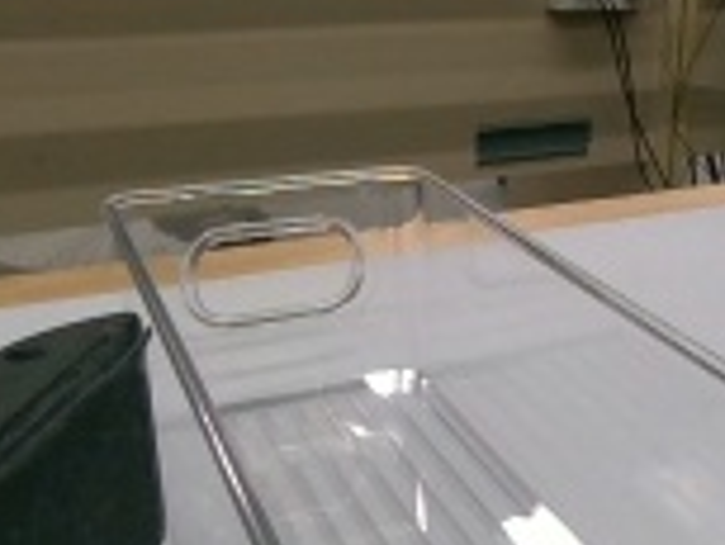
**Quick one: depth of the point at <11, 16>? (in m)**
I'd estimate 1.384 m.

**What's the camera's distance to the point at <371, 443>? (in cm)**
Depth: 31.8 cm.

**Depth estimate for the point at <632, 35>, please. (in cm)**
The camera is 168.1 cm from the point at <632, 35>.

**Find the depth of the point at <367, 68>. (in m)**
Close to 1.564 m.

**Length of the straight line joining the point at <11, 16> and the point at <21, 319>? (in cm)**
106.2 cm

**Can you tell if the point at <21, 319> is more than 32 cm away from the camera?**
yep

